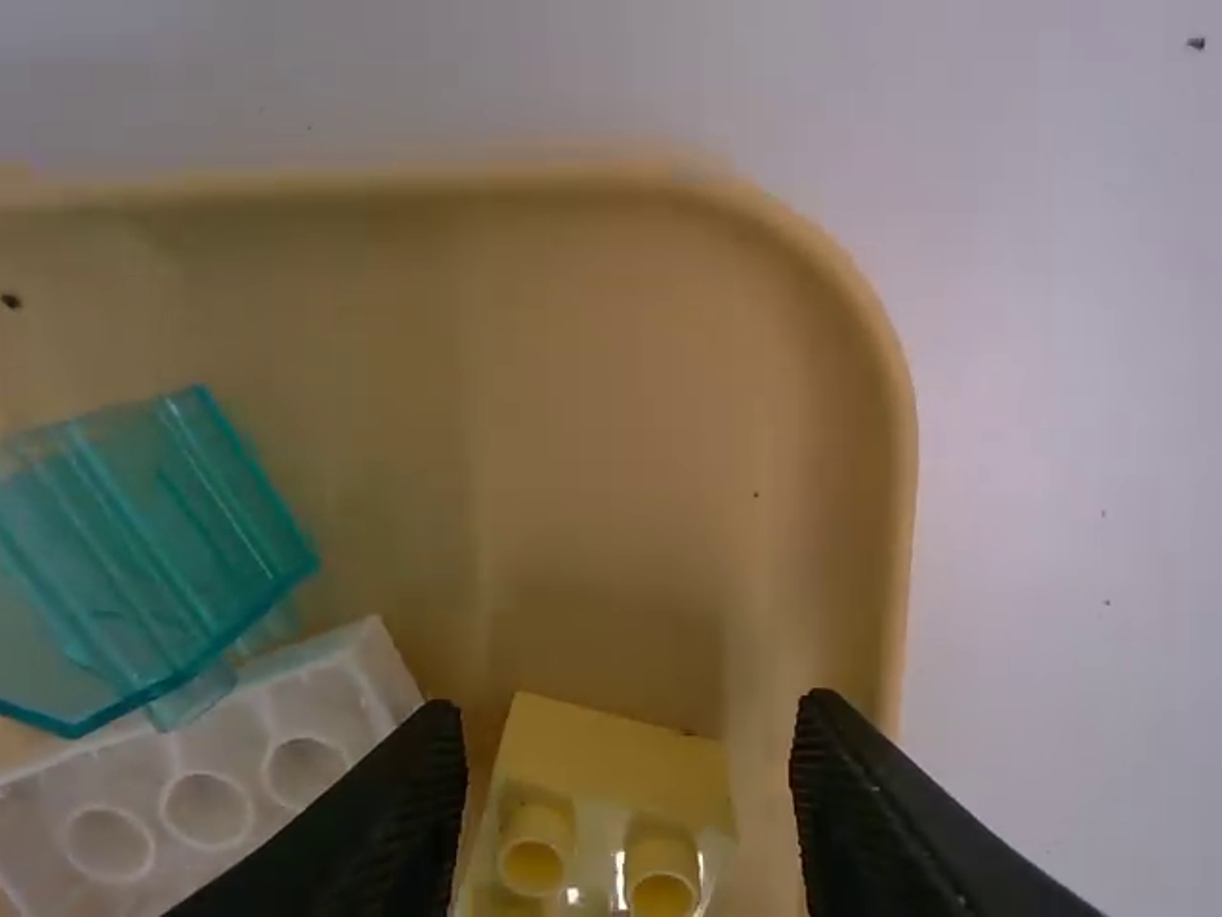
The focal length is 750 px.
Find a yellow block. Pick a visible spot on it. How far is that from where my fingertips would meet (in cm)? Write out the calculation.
Where the fingertips would meet: pixel (631, 736), depth ≈ 9.5 cm
Yellow block: pixel (621, 757), depth ≈ 9.9 cm
Forward = object depth - fingertip depth = 9.9 - 9.5 = 0.4 cm
Right of the fingertips ≈ -0.1 cm
Down from the fingertips ≈ 0.4 cm
Total distance = sqrt(forward^2 + right^2 + down^2) = sqrt(0.4^2 + (-0.1)^2 + 0.4^2) = 0.6 cm
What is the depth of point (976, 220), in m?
0.09
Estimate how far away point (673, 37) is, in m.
0.09
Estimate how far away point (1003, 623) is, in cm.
10.8
